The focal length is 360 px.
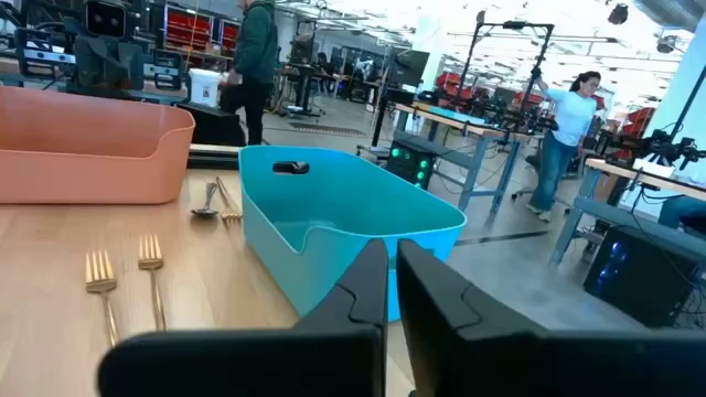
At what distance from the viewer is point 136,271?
37.3 centimetres

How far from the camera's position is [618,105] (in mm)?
4537

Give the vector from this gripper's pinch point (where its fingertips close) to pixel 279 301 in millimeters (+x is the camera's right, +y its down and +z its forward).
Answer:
(-86, 91, 268)

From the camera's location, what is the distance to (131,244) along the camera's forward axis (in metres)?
0.420

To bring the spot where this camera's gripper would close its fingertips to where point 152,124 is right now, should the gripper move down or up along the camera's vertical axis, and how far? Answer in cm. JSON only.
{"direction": "up", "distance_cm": 13.4}

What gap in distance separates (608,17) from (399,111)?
119.59 inches

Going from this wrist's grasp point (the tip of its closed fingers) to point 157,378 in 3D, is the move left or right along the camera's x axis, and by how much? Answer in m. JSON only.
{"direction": "left", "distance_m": 0.031}

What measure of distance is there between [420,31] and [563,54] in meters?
1.859

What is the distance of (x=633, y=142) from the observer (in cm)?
254.2

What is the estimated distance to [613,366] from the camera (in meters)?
0.035

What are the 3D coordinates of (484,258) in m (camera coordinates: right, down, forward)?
(0.922, 0.421, 2.482)

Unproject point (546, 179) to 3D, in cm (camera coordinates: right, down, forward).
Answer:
(192.3, -18.3, 352.6)

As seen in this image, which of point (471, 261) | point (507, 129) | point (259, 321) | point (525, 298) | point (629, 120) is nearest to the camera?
point (259, 321)

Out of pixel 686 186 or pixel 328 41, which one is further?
pixel 328 41

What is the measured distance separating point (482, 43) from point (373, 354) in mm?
4707

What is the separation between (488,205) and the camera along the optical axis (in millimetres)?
3648

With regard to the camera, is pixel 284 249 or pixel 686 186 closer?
pixel 284 249

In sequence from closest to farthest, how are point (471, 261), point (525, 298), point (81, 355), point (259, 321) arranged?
point (81, 355)
point (259, 321)
point (525, 298)
point (471, 261)

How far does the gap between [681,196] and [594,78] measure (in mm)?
1394

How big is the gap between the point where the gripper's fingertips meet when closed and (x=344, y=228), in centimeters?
45.2

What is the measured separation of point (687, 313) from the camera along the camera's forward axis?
7.513ft

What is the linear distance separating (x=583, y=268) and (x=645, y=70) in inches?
128.97

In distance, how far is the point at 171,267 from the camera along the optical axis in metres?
0.394

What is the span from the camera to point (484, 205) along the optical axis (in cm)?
363.0

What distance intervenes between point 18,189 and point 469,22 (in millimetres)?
5001

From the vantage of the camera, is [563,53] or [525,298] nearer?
[525,298]

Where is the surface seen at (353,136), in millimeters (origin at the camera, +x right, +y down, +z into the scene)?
(24, -808, 4718)
